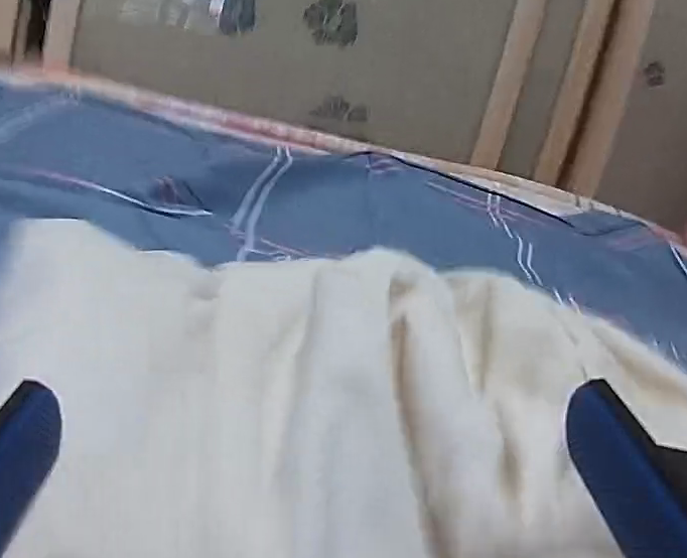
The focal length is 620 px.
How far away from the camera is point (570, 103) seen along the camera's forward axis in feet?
3.54

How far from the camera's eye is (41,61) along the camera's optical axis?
1.00 metres

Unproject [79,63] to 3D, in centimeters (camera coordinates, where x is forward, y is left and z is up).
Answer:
(94.4, 45.2, 36.0)

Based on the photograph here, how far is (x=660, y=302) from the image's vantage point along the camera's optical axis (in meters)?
0.70

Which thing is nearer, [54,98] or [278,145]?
[54,98]

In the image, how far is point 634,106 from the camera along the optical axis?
1.06 m

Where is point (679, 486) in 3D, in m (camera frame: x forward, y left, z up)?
(0.081, -0.051, -0.033)

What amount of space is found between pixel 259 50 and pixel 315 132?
171mm

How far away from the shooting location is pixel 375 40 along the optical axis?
98.0 cm

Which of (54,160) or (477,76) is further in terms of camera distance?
(477,76)

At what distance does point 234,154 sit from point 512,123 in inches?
24.98

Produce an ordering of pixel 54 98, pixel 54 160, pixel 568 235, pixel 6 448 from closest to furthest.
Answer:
pixel 6 448 < pixel 54 160 < pixel 54 98 < pixel 568 235

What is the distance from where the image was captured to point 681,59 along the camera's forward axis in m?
1.03

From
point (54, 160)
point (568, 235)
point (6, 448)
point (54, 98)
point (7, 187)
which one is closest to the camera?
point (6, 448)

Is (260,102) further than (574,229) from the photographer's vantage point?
Yes

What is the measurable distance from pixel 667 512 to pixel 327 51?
99.5cm

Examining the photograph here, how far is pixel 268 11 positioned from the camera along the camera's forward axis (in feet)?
3.09

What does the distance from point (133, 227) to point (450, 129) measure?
0.77 m

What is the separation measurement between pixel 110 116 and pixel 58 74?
1.059ft

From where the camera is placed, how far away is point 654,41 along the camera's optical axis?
1.01 metres

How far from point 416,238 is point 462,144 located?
0.48m

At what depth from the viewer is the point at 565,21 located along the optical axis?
1.01 metres

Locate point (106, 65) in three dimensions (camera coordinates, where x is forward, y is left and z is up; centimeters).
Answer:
(95.1, 40.2, 35.5)
